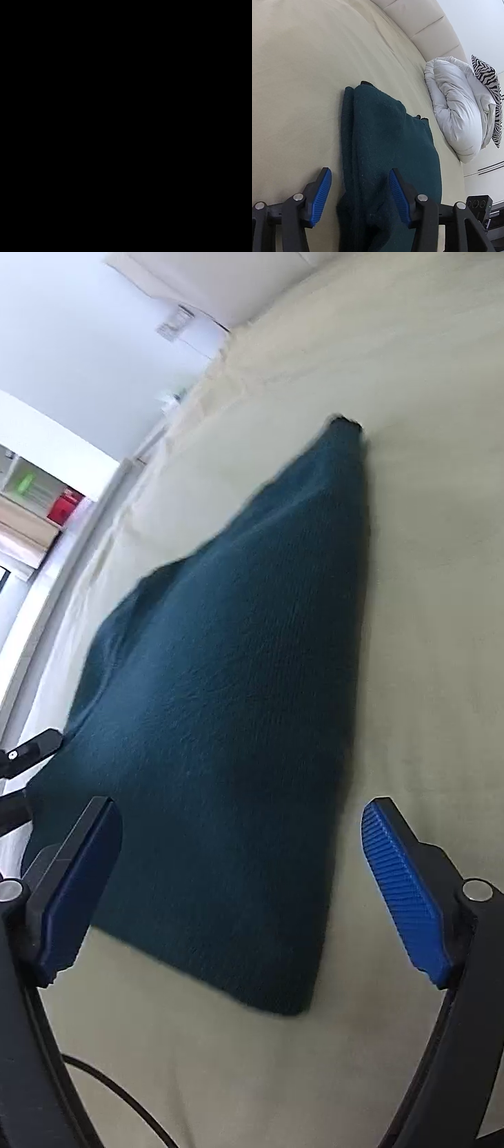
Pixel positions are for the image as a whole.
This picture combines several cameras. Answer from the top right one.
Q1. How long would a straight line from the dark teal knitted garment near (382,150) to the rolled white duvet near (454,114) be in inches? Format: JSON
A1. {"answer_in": 22.7}

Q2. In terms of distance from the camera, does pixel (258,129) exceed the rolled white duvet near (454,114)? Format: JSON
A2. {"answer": false}

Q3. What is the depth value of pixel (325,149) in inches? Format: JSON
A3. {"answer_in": 4.7}

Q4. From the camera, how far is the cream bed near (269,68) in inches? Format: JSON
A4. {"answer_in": 3.7}

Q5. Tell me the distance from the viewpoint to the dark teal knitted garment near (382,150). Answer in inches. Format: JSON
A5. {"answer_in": 6.0}

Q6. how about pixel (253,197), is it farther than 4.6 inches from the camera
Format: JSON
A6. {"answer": false}

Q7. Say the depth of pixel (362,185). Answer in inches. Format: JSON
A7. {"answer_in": 4.6}

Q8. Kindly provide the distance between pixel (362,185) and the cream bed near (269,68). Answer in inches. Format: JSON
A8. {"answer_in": 5.6}

